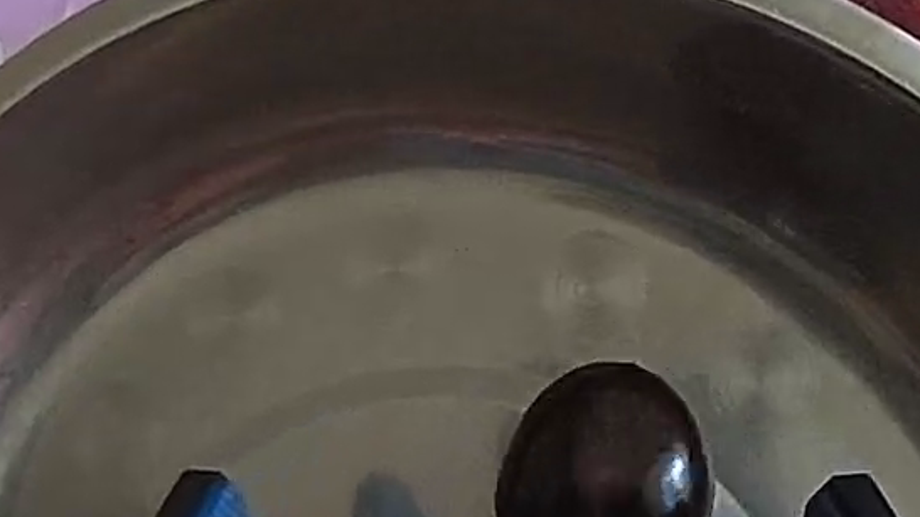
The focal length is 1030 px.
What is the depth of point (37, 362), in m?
0.163
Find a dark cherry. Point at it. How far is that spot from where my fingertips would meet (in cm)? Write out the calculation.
Where the fingertips would meet: at (525, 498), depth ≈ 12.9 cm
Dark cherry: at (604, 474), depth ≈ 13.0 cm
Ahead = object depth − fingertip depth = 13.0 − 12.9 = 0.1 cm
Right of the fingertips ≈ 1.0 cm
Down from the fingertips ≈ -0.3 cm
Straight-line distance = √(ahead² + right² + down²) = √(0.1² + 1.0² + (-0.3)²) = 1.0 cm
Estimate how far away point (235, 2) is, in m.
0.143
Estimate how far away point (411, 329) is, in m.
0.161
